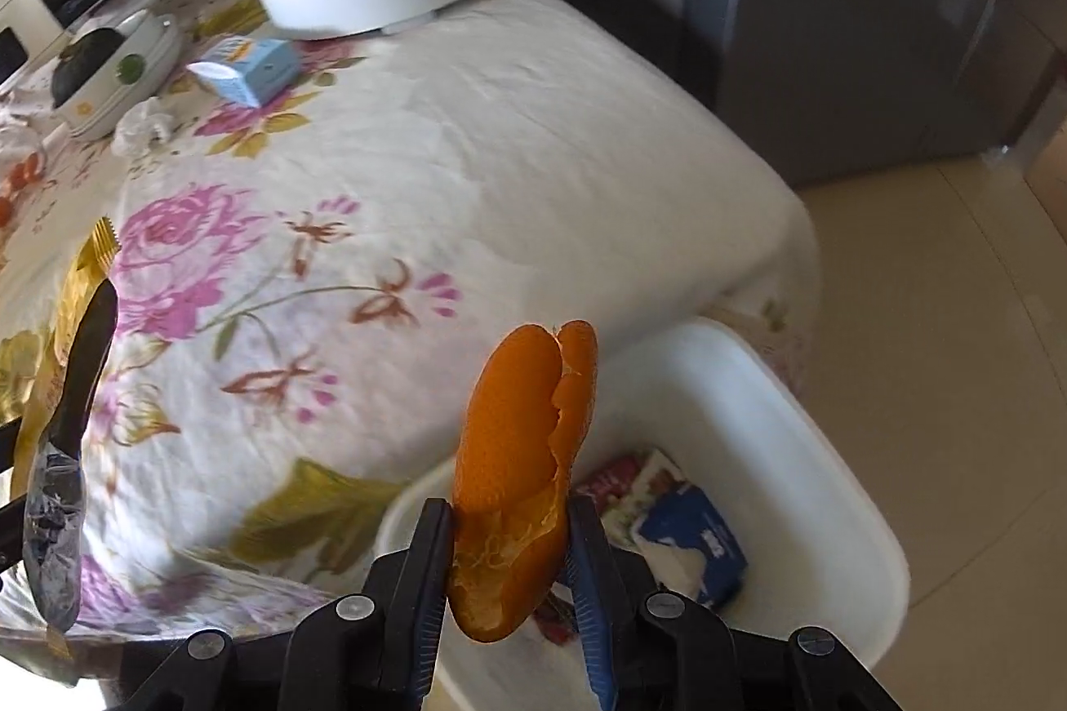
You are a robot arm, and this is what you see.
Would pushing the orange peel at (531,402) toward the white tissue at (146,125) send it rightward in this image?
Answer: No
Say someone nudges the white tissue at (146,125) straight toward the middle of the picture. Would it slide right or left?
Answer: Right
